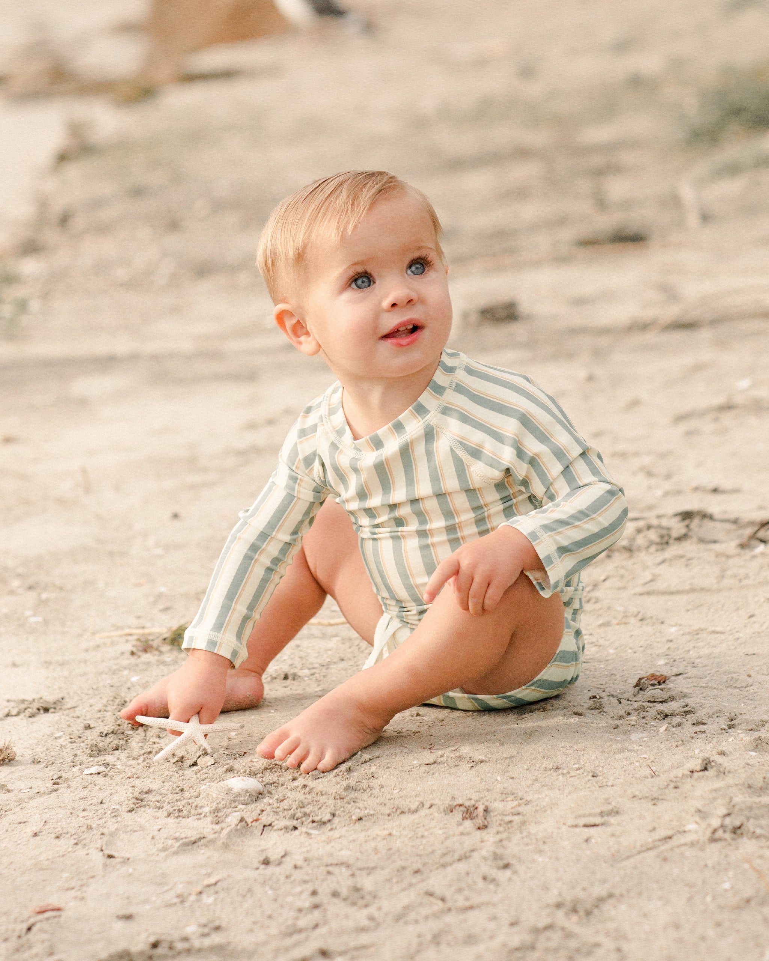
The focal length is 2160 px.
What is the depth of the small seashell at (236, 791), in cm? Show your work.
Edge pixels: (202, 790), (263, 788)
Real size ≈ 10.9 cm
Apparent size = √((263 - 202)² + (790 - 788)²) = 61 px
Distance = focal length · real size / apparent size = 2160 · 10.9 / 61 = 386.0 cm
